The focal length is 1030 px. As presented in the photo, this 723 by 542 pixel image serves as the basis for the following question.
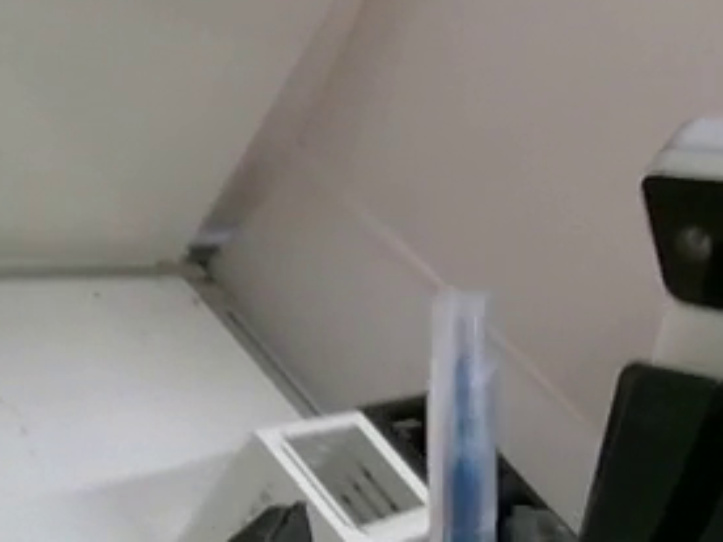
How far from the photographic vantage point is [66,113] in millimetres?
782

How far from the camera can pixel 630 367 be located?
23.8 cm

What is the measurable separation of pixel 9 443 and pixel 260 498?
18.5 centimetres

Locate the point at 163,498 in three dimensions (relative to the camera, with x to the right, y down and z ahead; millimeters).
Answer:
(-138, 160, 716)

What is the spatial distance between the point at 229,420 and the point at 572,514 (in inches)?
11.64

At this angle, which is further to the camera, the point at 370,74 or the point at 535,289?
the point at 370,74

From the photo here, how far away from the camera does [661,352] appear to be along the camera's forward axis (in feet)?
0.82

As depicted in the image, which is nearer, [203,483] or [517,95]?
[203,483]

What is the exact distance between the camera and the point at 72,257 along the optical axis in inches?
35.12

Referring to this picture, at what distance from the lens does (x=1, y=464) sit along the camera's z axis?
662 millimetres

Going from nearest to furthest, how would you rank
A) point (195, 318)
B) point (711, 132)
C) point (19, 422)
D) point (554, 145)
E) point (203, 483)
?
point (711, 132)
point (19, 422)
point (203, 483)
point (554, 145)
point (195, 318)

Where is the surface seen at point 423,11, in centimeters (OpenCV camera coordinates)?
(5.4, -21.7, 90.7)

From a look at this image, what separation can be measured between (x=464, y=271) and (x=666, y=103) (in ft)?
0.76

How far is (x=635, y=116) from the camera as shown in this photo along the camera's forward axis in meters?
0.80

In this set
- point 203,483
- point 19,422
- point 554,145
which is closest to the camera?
point 19,422

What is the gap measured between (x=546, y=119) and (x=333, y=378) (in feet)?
1.03

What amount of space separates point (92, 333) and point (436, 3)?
394 mm

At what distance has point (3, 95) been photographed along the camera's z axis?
2.414 feet

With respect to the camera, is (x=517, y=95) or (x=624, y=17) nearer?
(x=624, y=17)

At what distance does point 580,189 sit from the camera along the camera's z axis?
836mm

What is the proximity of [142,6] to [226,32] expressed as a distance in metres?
0.09

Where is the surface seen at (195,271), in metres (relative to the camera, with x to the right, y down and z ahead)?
(-0.160, 0.003, 1.022)

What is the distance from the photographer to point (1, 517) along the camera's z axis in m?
0.63
